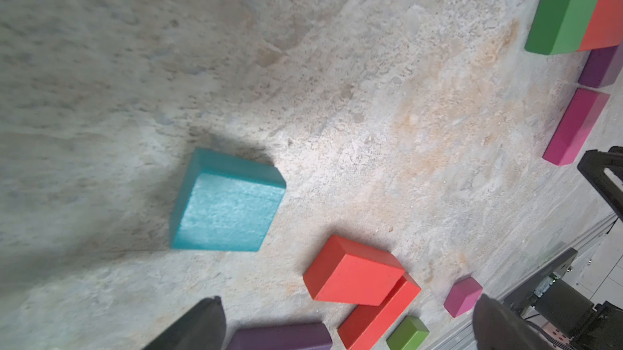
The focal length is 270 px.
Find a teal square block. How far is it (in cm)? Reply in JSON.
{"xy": [229, 202], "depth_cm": 8.9}
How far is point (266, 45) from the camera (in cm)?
8.8
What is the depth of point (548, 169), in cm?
26.6
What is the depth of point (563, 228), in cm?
40.5
